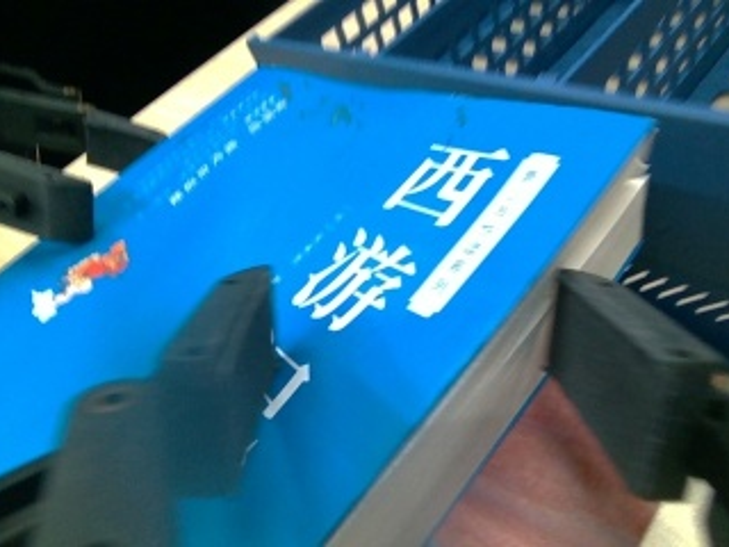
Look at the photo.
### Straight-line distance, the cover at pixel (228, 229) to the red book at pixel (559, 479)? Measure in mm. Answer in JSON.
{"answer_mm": 111}

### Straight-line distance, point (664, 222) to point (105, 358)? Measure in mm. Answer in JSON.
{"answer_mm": 162}

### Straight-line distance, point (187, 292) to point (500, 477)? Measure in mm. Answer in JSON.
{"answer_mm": 93}

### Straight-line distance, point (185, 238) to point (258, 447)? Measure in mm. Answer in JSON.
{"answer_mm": 93}

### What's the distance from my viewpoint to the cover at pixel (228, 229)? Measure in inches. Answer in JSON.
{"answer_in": 6.0}

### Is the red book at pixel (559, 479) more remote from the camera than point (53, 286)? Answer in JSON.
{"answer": false}

